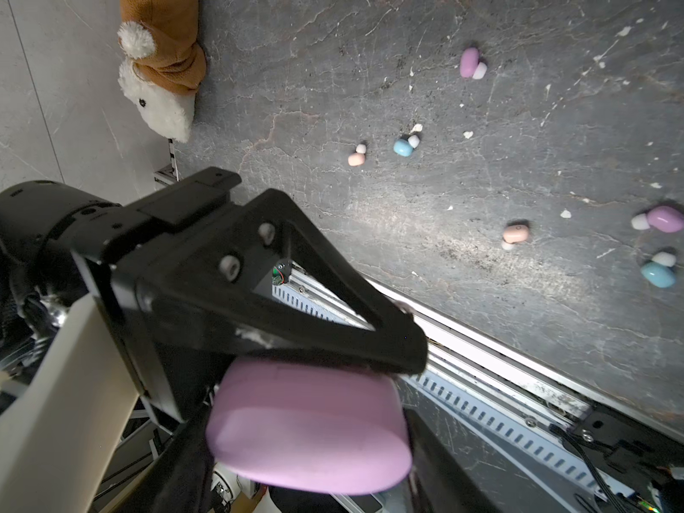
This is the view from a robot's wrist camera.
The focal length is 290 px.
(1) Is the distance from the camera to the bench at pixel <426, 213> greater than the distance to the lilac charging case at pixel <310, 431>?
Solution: Yep
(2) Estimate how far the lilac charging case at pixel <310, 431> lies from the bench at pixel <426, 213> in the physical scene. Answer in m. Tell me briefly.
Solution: Just about 0.314 meters.
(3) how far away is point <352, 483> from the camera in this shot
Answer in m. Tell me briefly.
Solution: 0.083 meters, roughly.
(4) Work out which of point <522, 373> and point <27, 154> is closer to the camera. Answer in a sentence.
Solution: It's point <522, 373>.
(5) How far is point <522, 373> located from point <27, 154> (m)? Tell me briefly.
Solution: About 0.799 meters, straight-line.
